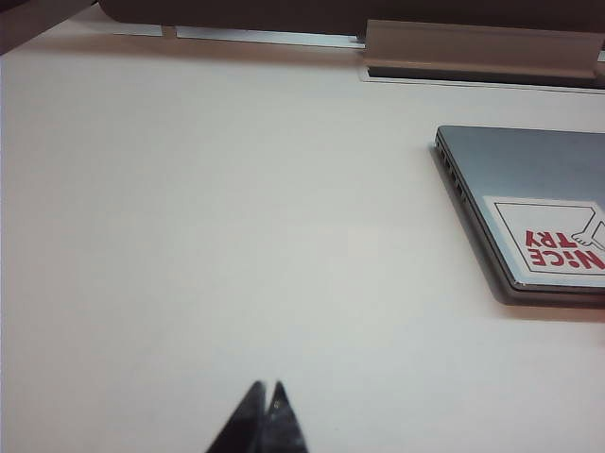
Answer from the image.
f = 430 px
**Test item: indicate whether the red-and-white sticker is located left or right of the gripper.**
right

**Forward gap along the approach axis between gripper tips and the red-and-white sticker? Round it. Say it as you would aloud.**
twenty-one centimetres

